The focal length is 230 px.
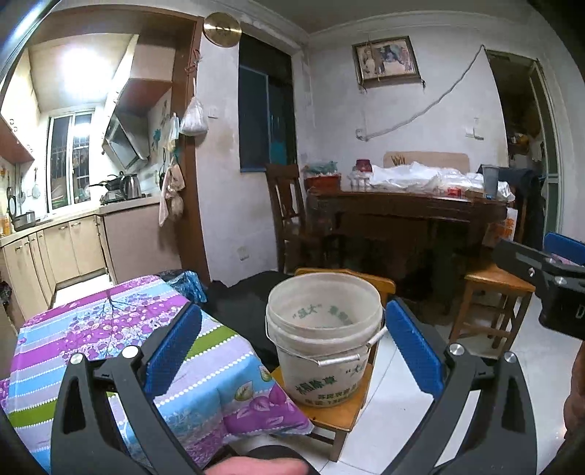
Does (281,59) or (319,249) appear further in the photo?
(281,59)

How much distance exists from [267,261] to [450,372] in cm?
181.2

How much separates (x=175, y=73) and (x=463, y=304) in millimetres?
2166

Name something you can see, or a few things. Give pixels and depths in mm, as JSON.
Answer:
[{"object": "small wooden chair", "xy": [340, 413], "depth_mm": 411}, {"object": "worn white plastic bucket", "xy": [322, 336], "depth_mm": 352}]

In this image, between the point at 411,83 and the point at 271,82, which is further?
the point at 271,82

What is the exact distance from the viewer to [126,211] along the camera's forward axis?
1126 mm

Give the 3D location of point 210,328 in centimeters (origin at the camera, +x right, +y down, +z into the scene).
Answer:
(-17.2, 17.8, 41.2)

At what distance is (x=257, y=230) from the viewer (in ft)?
5.65

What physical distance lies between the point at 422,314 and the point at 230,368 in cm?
113.7

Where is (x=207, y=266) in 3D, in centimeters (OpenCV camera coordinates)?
(-56.1, 16.4, 137.9)

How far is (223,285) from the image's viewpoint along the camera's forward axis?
1.47m

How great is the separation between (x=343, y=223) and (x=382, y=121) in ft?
4.41

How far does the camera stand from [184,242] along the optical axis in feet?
4.58

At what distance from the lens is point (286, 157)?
2123 millimetres

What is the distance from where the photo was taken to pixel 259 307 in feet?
3.60

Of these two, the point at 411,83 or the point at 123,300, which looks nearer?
the point at 123,300

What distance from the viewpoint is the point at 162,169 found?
147.8 centimetres

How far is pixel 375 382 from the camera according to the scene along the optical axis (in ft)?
2.59
